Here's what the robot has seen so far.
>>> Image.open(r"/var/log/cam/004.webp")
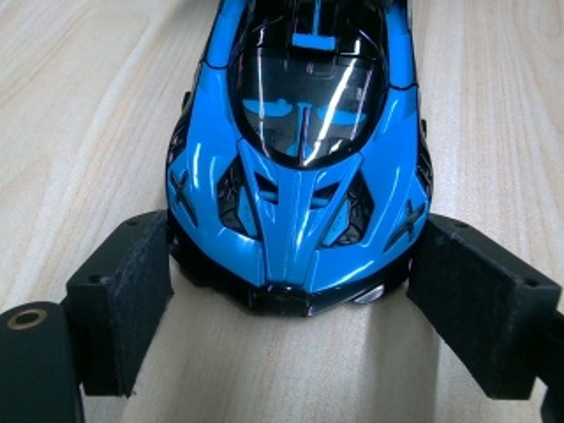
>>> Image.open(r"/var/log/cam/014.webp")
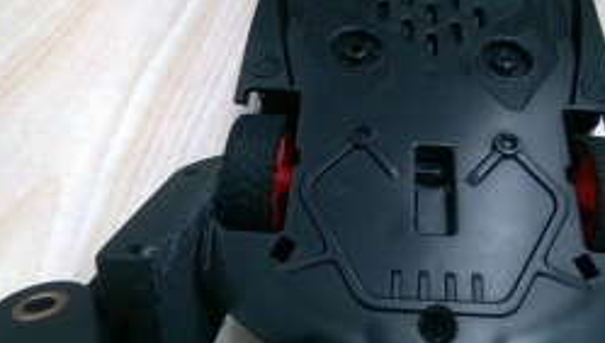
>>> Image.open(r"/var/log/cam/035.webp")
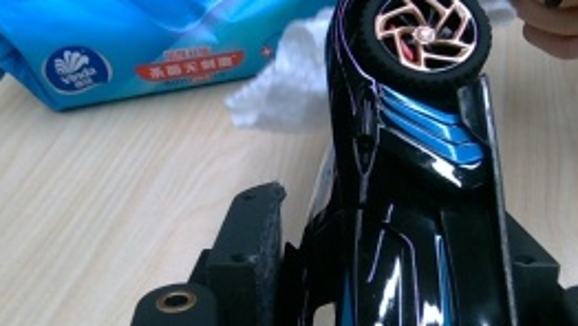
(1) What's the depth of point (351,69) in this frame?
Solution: Roughly 0.090 m.
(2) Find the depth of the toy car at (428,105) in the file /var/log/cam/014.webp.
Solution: Roughly 0.080 m.
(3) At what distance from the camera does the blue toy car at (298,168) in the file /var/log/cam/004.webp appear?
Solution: Roughly 0.084 m.
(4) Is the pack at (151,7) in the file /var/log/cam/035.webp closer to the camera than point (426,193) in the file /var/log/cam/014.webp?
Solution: No.
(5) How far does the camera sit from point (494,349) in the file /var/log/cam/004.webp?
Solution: Roughly 0.069 m.
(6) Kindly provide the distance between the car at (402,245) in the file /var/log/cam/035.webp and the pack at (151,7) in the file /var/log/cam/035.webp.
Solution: Roughly 0.232 m.
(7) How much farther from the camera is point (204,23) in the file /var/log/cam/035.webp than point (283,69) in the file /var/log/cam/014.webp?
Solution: 0.181 m.
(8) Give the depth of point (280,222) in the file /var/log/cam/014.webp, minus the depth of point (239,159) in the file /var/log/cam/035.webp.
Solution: -0.181 m.
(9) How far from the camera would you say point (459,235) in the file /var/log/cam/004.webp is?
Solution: Roughly 0.080 m.
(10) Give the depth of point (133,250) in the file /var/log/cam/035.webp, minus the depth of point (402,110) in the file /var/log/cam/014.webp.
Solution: 0.149 m.
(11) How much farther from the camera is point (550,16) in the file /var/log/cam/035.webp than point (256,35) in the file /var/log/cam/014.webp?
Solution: 0.110 m.
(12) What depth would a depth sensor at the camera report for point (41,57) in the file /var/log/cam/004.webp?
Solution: Roughly 0.140 m.
